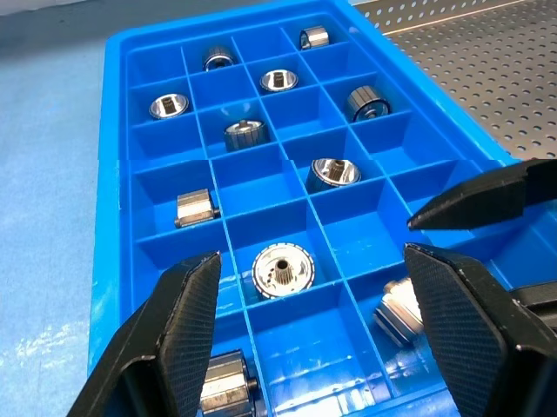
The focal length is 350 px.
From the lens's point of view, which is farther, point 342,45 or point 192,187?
point 342,45

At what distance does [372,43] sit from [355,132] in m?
0.09

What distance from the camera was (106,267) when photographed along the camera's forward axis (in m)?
0.16

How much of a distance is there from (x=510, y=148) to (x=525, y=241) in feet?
0.41

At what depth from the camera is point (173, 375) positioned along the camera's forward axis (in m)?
0.07

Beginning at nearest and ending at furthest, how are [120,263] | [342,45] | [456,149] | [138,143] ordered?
[120,263] < [456,149] < [138,143] < [342,45]

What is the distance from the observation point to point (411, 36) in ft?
1.31

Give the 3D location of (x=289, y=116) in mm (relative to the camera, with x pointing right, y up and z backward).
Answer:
(9, 79, -291)

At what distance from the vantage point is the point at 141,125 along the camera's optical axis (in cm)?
25.7

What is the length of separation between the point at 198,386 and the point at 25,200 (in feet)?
0.94

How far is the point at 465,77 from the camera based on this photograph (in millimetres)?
345

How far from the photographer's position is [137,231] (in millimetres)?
201

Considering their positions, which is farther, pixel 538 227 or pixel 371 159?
pixel 371 159

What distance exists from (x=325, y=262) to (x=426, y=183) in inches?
3.46

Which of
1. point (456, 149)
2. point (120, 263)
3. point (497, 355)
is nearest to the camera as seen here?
point (497, 355)

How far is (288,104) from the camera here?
283 millimetres

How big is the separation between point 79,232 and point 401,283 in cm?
23.5

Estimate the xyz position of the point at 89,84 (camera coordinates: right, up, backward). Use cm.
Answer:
(-21.3, 14.1, -38.4)

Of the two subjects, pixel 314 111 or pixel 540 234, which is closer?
pixel 540 234

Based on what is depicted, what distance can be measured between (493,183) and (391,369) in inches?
4.29

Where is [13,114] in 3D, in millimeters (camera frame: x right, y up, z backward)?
(-282, 102, -361)

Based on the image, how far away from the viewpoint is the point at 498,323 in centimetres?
6.4

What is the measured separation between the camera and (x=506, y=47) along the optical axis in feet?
1.25
